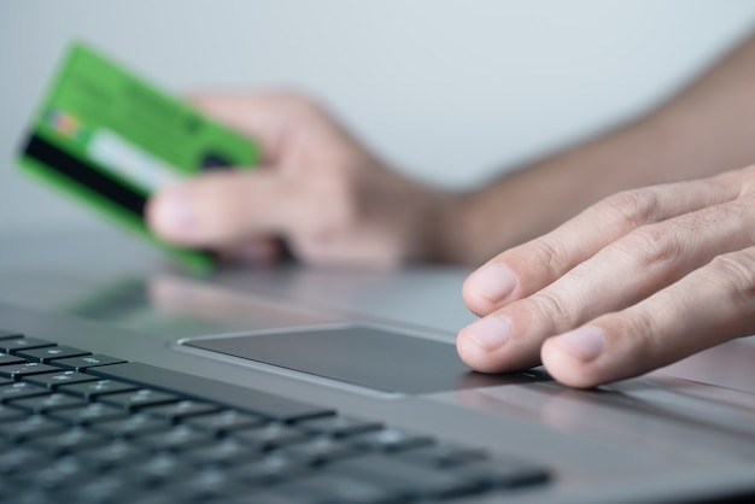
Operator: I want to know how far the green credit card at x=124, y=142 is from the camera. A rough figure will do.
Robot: Around 650 millimetres.
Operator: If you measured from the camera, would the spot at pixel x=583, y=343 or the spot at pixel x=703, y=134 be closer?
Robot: The spot at pixel x=583, y=343.
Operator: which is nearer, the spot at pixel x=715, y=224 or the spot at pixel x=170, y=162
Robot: The spot at pixel x=715, y=224.
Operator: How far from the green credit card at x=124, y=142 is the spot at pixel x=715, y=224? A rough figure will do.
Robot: Around 256 millimetres.
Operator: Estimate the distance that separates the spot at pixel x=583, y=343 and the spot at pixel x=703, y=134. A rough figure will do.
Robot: Around 340 millimetres.
